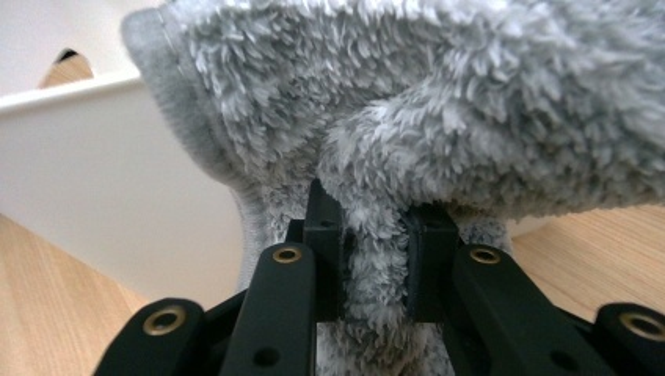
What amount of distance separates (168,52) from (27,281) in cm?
23.8

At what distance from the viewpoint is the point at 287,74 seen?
0.079 meters

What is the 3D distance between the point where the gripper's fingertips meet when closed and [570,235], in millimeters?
156

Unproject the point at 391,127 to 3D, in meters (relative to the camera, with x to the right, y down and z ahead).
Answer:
(0.014, -0.014, 0.077)

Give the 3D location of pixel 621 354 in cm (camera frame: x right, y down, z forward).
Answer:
(4.6, 2.6, 5.4)

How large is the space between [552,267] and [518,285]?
0.152 m

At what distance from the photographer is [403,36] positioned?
0.070 meters

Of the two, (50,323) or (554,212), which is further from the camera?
(50,323)

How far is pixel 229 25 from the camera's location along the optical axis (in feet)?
0.242

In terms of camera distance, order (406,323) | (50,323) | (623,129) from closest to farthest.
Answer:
1. (623,129)
2. (406,323)
3. (50,323)

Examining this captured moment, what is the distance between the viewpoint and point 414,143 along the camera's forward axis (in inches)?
2.98

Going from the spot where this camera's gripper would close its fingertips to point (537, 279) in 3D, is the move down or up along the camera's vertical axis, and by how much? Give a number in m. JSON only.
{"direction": "down", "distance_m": 0.041}

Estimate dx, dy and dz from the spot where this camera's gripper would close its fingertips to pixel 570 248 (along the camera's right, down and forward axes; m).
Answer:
(0.126, 0.025, 0.079)

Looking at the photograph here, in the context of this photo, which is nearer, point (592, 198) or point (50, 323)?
point (592, 198)

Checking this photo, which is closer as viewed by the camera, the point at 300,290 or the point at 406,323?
the point at 300,290

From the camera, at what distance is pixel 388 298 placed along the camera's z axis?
85 mm

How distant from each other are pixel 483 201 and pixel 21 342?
0.259 meters

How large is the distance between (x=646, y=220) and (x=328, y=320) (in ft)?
0.710

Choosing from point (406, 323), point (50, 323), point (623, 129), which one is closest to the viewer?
point (623, 129)

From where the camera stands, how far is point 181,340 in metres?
0.055

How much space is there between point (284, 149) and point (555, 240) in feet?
0.601

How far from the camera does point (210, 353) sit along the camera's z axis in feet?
0.207

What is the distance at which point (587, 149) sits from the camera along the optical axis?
6.5 centimetres

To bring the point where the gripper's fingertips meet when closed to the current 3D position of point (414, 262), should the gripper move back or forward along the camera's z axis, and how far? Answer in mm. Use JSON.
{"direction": "back", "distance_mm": 33}

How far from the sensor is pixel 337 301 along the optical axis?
8.1 centimetres

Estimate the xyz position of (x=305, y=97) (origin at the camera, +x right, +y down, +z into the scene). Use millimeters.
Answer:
(-6, -22, 82)

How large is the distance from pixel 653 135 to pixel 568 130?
0.013 meters
